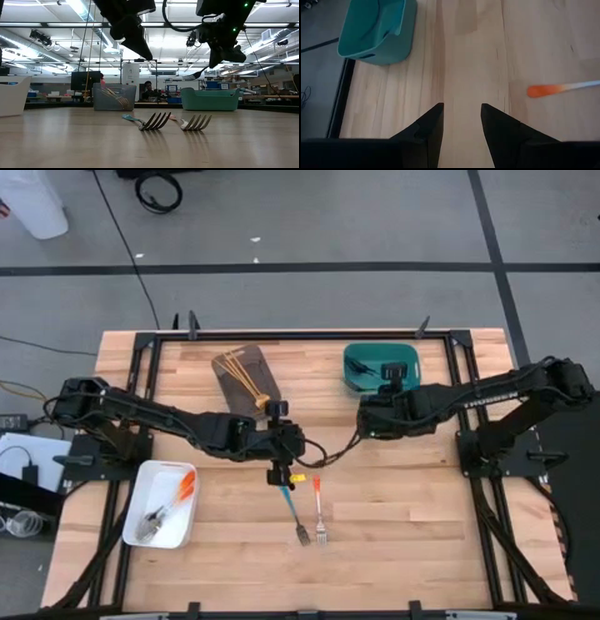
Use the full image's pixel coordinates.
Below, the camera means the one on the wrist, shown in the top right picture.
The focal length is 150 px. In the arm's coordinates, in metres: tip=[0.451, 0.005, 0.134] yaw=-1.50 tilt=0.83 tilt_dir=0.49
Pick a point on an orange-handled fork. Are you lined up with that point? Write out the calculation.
Orange-handled fork: pixel (562, 87)
Going straight down, the gripper lands at: (495, 130)
Gap right in the picture ≈ 0.094 m
Gap up in the picture ≈ 0.049 m
Picture right, in the arm's axes = (cos(yaw), sin(yaw)) = (cos(-1.50), sin(-1.50)) = (0.071, -0.997)
Picture up, in the arm's axes = (-sin(yaw), cos(yaw)) = (0.997, 0.071)
Move = gap right × picture right + gap up × picture up = 0.094 × (0.071, -0.997) + 0.049 × (0.997, 0.071) = (0.056, -0.090) m
Goal = tip + move = (0.451, 0.005) + (0.056, -0.090) = (0.507, -0.085) m
Distance to move = √(0.056² + (-0.090)²) = 0.106 m
Lined up (within 0.02 m)? 0.106 ≥ 0.02, so no
